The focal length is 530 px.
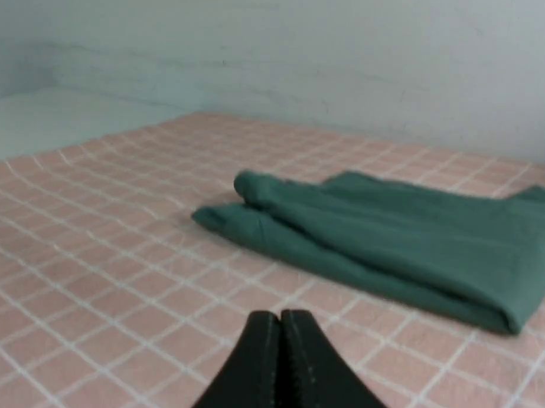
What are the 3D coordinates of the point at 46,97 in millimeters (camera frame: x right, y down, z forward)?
(-584, -276, 1383)

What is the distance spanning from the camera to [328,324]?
42.9 centimetres

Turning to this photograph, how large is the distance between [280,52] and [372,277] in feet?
1.962

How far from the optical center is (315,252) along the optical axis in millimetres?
508

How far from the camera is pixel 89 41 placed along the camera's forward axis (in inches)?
52.48

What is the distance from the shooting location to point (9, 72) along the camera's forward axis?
169.0cm

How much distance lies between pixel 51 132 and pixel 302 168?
1.883 feet

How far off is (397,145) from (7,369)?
24.17 inches

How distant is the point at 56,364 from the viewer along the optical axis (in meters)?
0.412

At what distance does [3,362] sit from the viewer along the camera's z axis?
0.422 m

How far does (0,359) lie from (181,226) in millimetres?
245

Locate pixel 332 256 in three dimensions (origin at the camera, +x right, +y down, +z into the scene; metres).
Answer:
(0.056, 0.049, 0.499)

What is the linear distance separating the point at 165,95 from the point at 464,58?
2.270ft

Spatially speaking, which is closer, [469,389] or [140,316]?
[469,389]

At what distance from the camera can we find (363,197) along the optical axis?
24.44 inches

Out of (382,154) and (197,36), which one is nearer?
(382,154)

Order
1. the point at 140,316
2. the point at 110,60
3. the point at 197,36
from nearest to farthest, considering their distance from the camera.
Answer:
the point at 140,316 < the point at 197,36 < the point at 110,60

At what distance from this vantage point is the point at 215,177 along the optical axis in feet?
2.467

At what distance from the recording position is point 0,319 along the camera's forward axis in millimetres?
477

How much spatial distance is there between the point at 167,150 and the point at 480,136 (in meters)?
0.484

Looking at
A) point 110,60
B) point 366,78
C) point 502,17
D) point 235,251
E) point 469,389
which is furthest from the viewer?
point 110,60

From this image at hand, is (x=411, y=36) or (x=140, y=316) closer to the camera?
(x=140, y=316)

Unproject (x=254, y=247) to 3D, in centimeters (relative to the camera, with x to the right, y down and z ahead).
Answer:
(-1.8, 4.5, 54.7)
